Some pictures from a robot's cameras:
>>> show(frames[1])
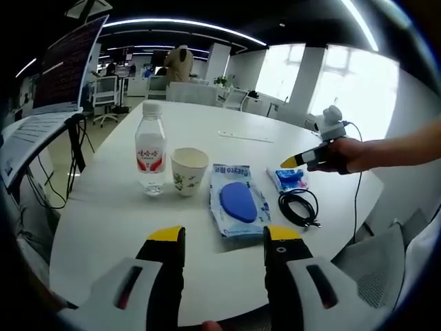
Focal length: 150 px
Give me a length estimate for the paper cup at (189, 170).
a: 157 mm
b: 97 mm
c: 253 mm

b

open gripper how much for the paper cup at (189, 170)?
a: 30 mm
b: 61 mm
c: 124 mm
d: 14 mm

b

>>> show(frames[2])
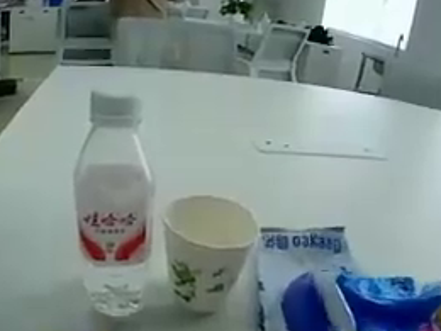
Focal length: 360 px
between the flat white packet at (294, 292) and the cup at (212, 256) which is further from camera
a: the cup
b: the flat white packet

b

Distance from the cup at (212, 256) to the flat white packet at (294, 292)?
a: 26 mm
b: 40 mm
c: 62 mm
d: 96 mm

d

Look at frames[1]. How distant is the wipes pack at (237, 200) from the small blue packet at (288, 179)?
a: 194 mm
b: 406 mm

a

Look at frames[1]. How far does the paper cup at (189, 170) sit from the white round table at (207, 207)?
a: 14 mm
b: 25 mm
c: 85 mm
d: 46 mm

c

